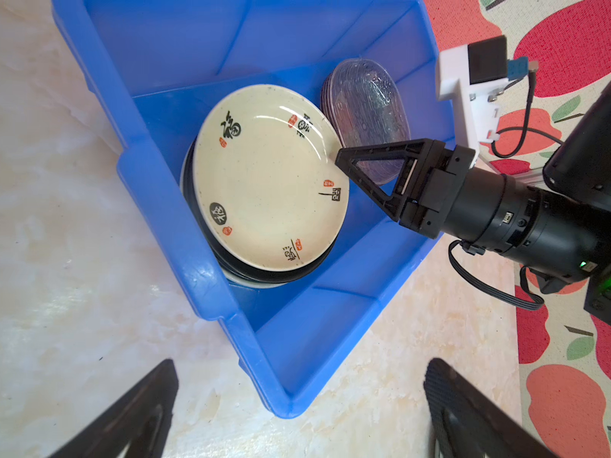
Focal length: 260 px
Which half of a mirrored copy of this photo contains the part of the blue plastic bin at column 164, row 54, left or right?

right

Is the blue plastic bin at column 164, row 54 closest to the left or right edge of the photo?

left

